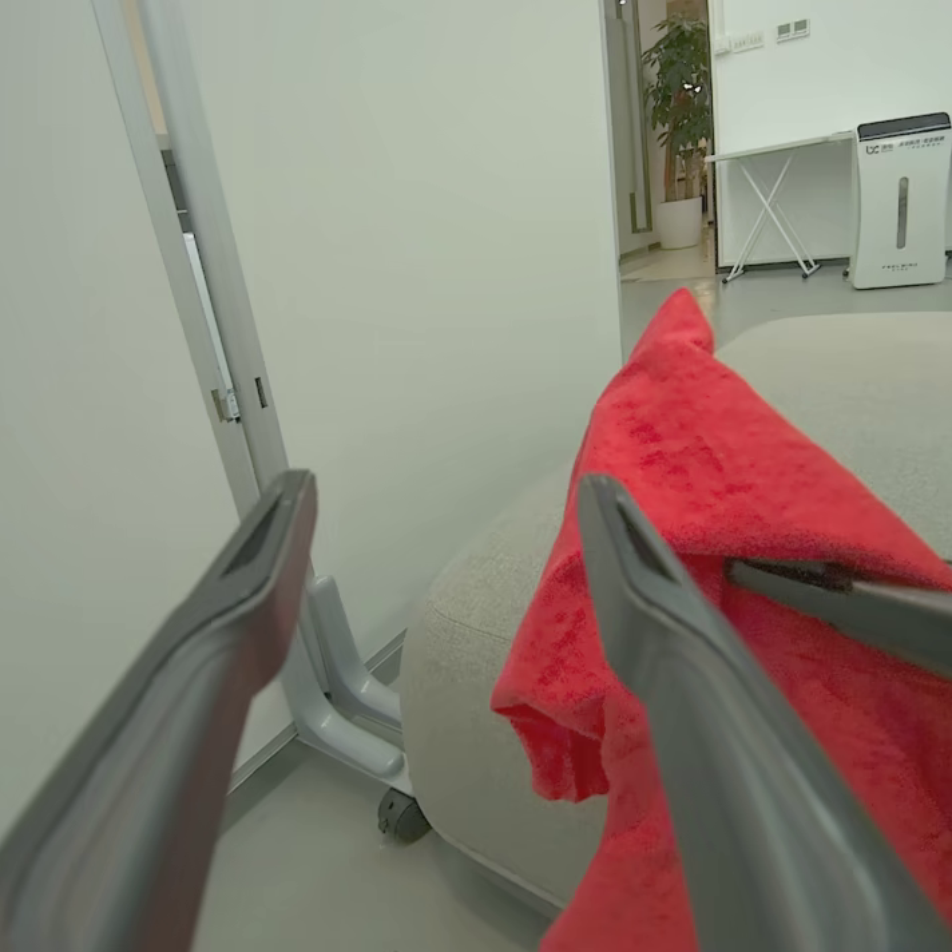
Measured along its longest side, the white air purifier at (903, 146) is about 25 inches.
